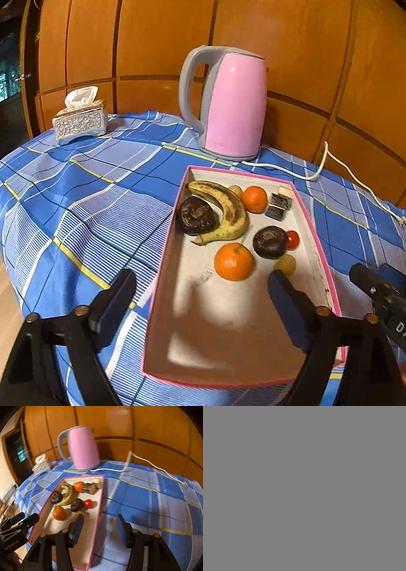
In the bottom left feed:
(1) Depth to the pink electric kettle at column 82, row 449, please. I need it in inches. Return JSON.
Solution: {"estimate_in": 12.2}
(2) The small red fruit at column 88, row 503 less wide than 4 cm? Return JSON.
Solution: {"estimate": true}
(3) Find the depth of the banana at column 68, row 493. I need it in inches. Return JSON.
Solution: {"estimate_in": 9.5}
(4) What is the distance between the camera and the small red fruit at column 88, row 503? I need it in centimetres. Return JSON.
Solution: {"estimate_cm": 20.9}
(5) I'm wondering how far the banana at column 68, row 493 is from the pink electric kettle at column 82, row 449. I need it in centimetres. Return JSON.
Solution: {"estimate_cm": 21.8}
